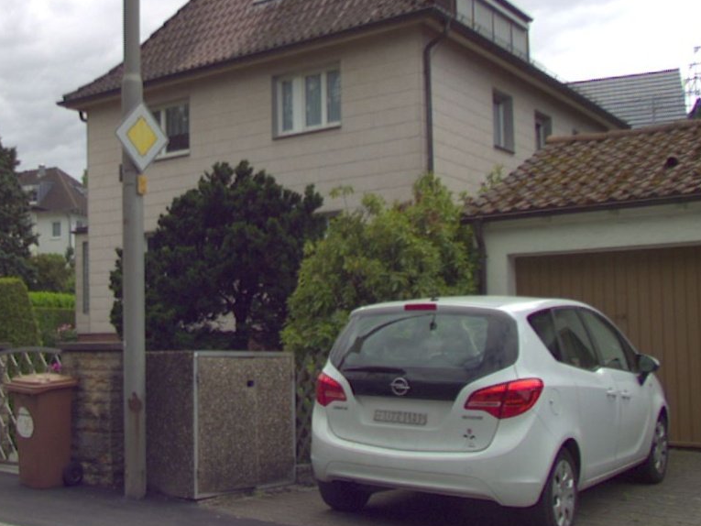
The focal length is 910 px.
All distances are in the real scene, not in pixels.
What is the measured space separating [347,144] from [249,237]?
5490 mm

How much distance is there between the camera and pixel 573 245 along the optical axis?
1104 centimetres

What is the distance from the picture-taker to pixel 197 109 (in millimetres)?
19635

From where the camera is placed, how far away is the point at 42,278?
173 feet

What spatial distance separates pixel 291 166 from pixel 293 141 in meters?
0.48

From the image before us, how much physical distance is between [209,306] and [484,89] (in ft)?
30.2

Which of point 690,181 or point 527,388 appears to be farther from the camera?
point 690,181

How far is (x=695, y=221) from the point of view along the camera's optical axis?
1042 cm

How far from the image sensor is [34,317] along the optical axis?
946 cm

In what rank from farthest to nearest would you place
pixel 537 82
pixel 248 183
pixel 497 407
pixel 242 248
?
1. pixel 537 82
2. pixel 248 183
3. pixel 242 248
4. pixel 497 407

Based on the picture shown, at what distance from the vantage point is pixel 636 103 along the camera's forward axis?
39.1 metres

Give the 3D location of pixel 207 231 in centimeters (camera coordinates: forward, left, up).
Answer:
(1383, 217, 48)

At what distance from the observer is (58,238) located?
65801 millimetres

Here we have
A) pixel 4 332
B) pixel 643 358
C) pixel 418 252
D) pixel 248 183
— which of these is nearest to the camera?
pixel 643 358

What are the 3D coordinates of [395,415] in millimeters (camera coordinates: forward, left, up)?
(6475, -279, -1019)

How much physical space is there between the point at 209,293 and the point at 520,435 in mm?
8427

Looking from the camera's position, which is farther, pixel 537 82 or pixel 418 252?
pixel 537 82

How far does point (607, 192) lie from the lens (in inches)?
430

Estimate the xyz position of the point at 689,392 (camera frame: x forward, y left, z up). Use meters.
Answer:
(10.48, -3.38, -1.32)

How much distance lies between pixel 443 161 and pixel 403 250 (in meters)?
7.62

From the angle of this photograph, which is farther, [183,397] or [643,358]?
[643,358]

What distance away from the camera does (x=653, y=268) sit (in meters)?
10.9

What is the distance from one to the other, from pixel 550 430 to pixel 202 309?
8.22 m
